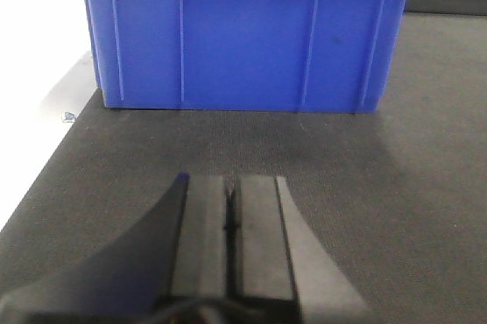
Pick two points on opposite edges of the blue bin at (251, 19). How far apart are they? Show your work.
True size ≈ 31.7 cm
Endpoints: (88, 16), (398, 22)
Size in pixels = √((398 − 88)² + (22 − 16)²) = 310 px
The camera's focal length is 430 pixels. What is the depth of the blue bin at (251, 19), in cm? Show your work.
Distance from the camera = focal length × true size ÷ size in pixels = 430 × 31.7 ÷ 310 = 44.0 cm
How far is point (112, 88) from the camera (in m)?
0.48
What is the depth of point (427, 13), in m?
1.05
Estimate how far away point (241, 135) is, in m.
0.44
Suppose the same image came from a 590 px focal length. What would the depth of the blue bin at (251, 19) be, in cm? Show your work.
Distance from the camera = focal length × true size ÷ size in pixels = 590 × 31.7 ÷ 310 = 60.3 cm
